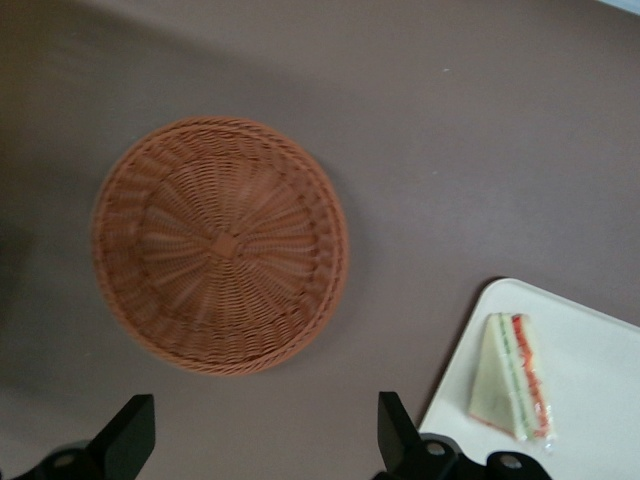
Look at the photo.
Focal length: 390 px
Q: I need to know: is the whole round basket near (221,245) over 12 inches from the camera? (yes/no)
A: Yes.
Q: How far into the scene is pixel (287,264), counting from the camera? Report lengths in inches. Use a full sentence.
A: The camera sees pixel (287,264) at a depth of 18.7 inches.
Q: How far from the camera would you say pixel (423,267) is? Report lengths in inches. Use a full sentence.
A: In camera coordinates, pixel (423,267) has a depth of 19.2 inches.
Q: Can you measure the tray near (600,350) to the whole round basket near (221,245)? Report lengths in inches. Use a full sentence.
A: Going straight from the tray near (600,350) to the whole round basket near (221,245) covers 19.7 inches.
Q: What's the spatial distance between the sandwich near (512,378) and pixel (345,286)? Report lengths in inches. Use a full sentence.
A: The vector from the sandwich near (512,378) to pixel (345,286) has a length of 9.0 inches.
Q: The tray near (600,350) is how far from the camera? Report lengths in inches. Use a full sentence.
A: The distance from the camera to the tray near (600,350) is 19.5 inches.
